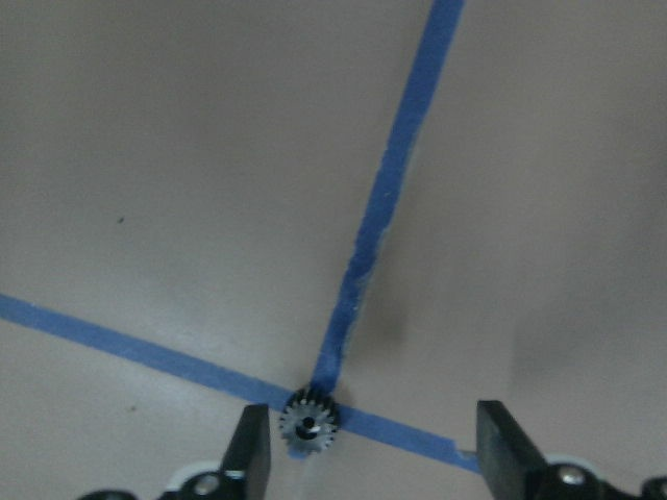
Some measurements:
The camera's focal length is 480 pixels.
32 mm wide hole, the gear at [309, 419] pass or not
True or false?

true

